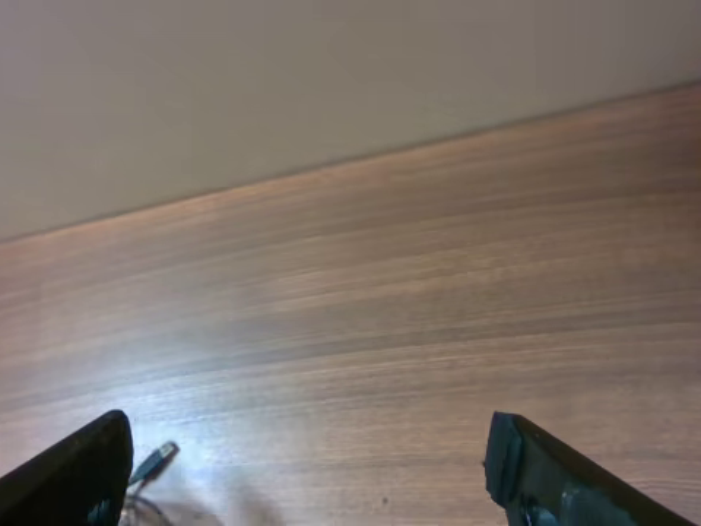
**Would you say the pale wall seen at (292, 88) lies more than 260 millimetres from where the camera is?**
yes

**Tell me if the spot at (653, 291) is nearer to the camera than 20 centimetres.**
no

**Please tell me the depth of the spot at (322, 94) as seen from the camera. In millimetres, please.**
474 millimetres

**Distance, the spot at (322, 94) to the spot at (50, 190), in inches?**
15 inches

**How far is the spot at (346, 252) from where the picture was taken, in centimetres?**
50 centimetres

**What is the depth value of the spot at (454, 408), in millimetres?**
398 millimetres

